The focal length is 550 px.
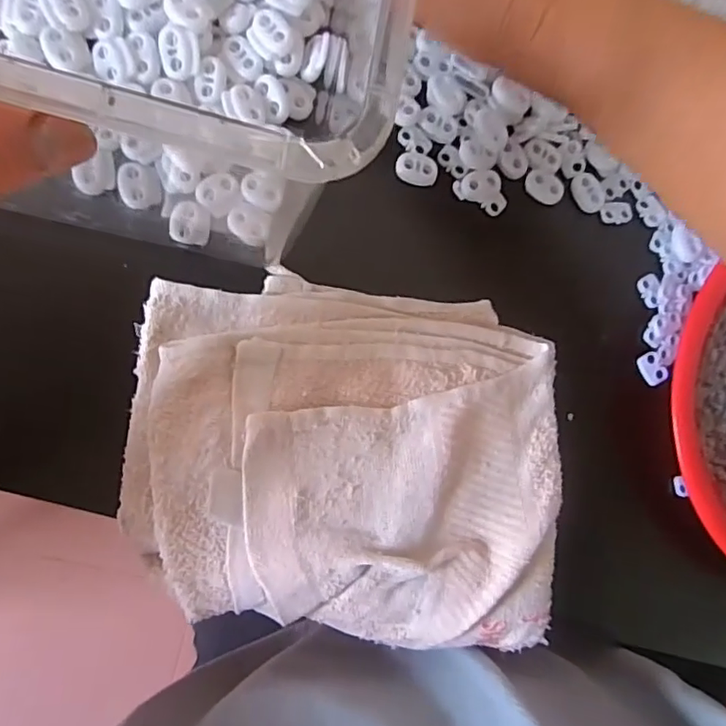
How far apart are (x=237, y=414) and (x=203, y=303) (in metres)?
0.060

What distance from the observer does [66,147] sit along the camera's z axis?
0.531 ft

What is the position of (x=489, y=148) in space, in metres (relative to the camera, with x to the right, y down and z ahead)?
(0.067, -0.110, 0.323)

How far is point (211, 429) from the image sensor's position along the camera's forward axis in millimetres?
252

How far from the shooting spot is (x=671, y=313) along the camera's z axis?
0.330 meters

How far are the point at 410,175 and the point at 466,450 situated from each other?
15.0 centimetres

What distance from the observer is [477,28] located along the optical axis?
26.5cm

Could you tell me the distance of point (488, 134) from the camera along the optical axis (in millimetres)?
320

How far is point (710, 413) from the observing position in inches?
12.40

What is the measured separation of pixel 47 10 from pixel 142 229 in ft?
0.338

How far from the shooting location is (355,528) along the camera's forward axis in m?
0.260

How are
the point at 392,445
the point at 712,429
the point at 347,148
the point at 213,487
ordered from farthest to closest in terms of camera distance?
1. the point at 712,429
2. the point at 392,445
3. the point at 213,487
4. the point at 347,148

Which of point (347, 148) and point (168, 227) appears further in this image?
point (168, 227)

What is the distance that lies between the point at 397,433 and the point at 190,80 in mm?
197

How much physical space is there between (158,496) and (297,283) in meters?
0.126

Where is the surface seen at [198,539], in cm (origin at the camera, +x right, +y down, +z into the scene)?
(-7.9, 8.6, 24.9)

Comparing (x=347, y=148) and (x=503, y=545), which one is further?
(x=503, y=545)

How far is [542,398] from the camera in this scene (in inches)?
11.64

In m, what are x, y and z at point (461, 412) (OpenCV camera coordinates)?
(0.049, 0.028, 0.277)

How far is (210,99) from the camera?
11.45 inches

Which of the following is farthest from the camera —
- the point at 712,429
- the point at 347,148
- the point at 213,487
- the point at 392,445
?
the point at 712,429

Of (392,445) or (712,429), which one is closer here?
(392,445)

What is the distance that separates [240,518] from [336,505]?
4.7cm
